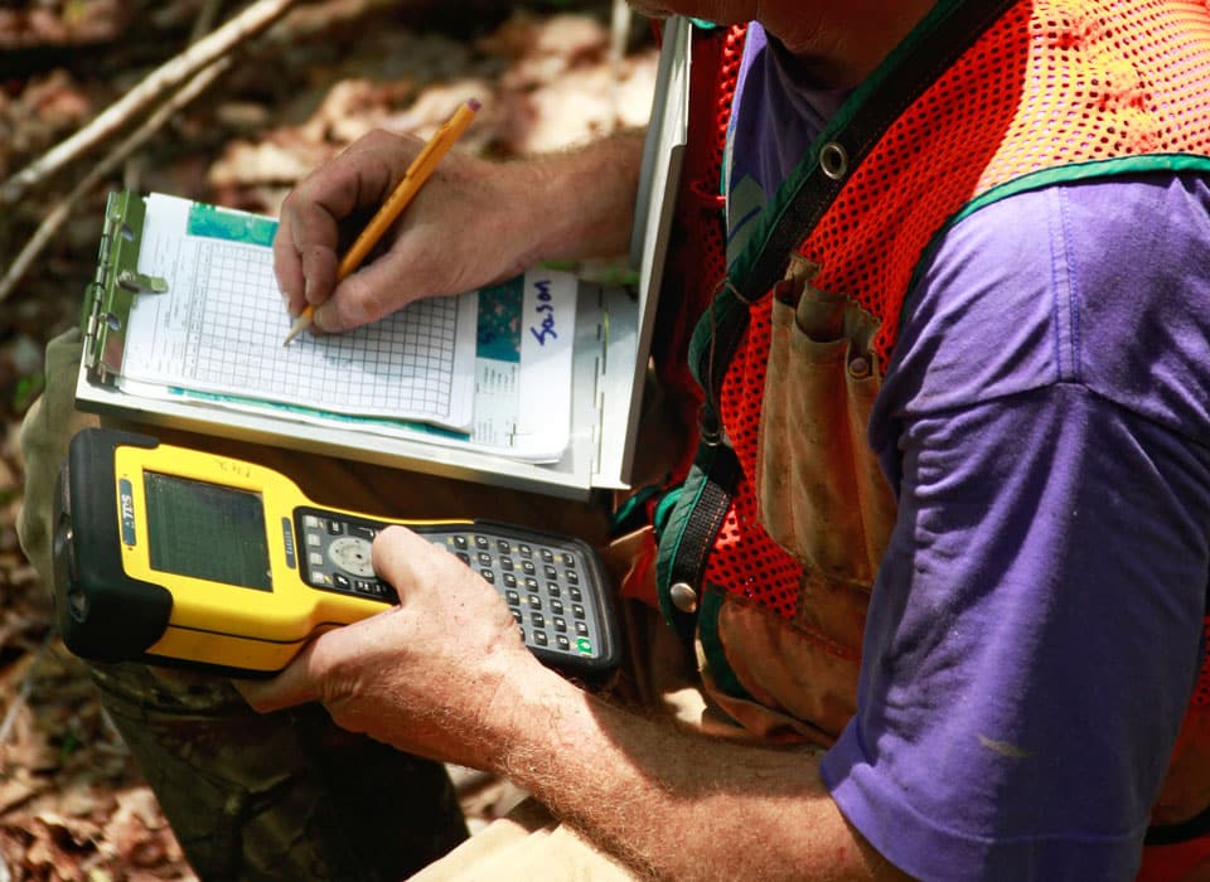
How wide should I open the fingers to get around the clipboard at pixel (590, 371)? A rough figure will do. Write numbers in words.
Two hundred forty-six millimetres.
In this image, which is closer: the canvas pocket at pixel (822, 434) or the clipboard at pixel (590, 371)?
The canvas pocket.
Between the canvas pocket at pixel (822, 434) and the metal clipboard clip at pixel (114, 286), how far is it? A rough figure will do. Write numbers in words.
Three hundred seventy-three millimetres.
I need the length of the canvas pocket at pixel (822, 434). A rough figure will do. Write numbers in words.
One hundred thirty-six millimetres.
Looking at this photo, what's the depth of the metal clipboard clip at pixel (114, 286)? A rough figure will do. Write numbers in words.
One thousand fifty-seven millimetres.
